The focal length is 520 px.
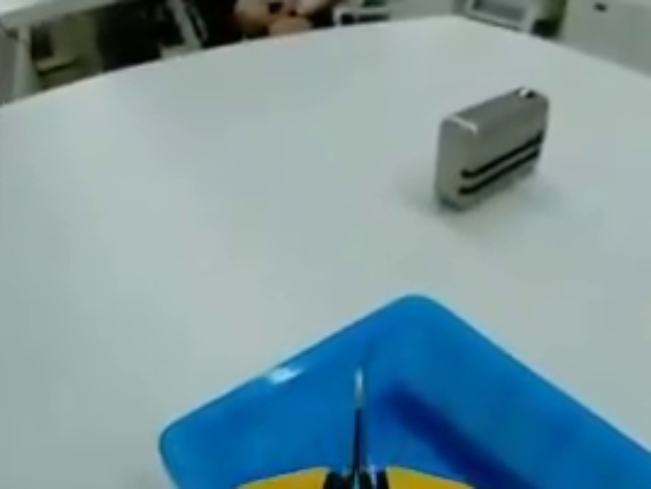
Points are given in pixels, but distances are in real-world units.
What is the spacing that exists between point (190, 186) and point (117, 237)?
7.9cm

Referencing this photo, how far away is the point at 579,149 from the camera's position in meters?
0.463

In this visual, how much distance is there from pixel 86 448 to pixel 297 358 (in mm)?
111

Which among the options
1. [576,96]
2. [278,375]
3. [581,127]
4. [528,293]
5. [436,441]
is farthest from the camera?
[576,96]

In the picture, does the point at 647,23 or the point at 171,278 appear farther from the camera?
the point at 647,23

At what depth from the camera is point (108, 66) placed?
247.3 centimetres

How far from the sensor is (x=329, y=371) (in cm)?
19.2

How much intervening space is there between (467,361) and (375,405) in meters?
0.051

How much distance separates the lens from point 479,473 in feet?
0.625

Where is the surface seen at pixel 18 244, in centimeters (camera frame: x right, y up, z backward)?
(-22.1, -0.2, -32.3)

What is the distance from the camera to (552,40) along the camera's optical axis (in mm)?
2521

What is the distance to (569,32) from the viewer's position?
7.451 feet

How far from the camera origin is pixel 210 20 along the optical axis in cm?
224.9

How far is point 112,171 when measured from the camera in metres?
0.411

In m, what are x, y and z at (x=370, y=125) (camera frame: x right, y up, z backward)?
(0.043, 0.116, -0.492)

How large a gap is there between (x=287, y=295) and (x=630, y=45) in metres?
2.487

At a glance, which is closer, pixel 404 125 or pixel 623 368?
pixel 623 368

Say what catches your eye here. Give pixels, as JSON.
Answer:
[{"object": "thin metal tweezers", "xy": [358, 424]}]
